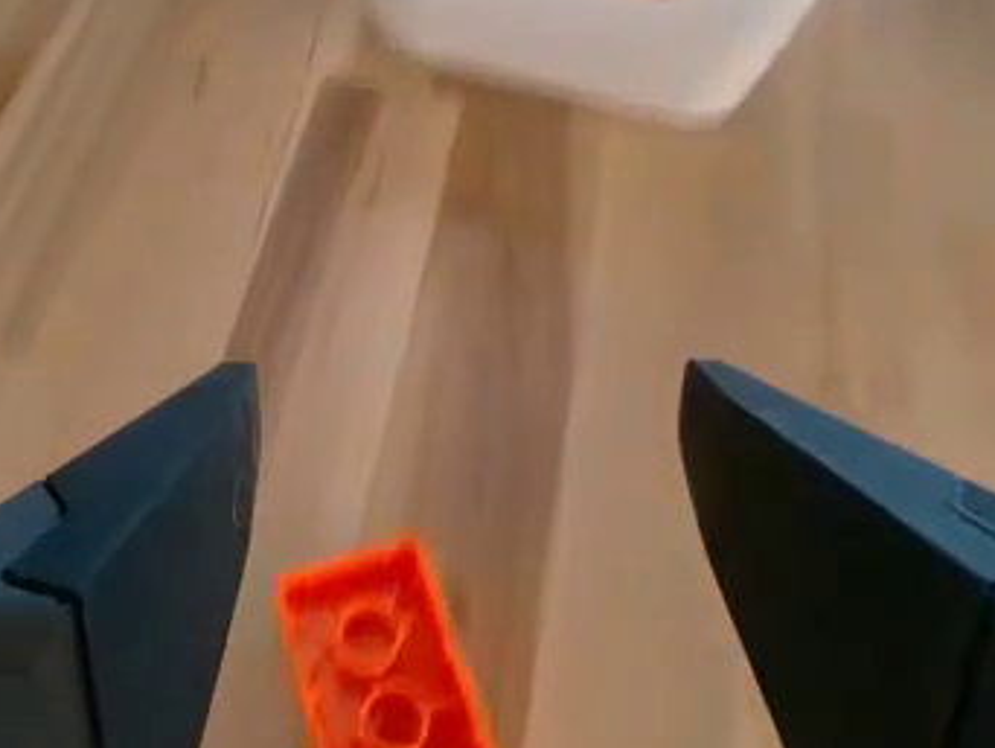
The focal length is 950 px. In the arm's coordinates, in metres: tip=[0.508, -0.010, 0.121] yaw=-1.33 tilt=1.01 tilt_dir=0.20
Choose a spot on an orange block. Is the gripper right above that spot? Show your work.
Orange block: pixel (379, 659)
Going straight down, the gripper lands at: (413, 617)
Offset right in the image ≈ -0.006 m
Offset up in the image ≈ -0.008 m
Image right, in the arm's axes = (cos(yaw), sin(yaw)) = (cos(-1.33), sin(-1.33)) = (0.238, -0.971)
Image up, in the arm's axes = (-sin(yaw), cos(yaw)) = (0.971, 0.238)
Move = offset right × image right + offset up × image up = -0.006 × (0.238, -0.971) + (-0.008) × (0.971, 0.238) = (-0.009, 0.004) m
Goal = tip + move = (0.508, -0.010) + (-0.009, 0.004) = (0.499, -0.006) m
Distance to move = √((-0.009)² + 0.004²) = 0.010 m
Lined up (within 0.02 m)? 0.010 < 0.02, so yes
